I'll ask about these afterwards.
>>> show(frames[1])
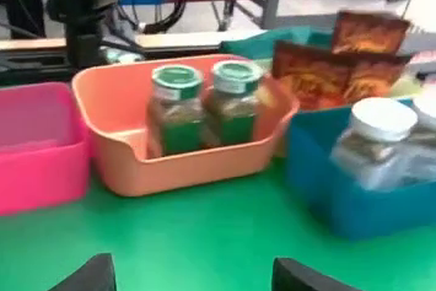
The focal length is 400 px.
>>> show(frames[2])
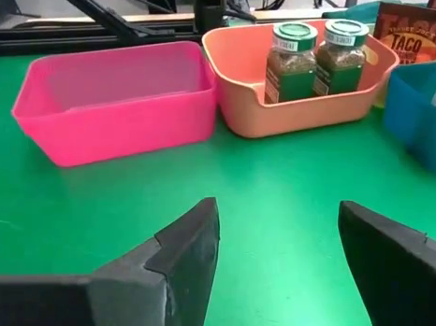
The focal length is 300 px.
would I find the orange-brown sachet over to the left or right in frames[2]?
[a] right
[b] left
a
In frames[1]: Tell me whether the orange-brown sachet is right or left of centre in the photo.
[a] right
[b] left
a
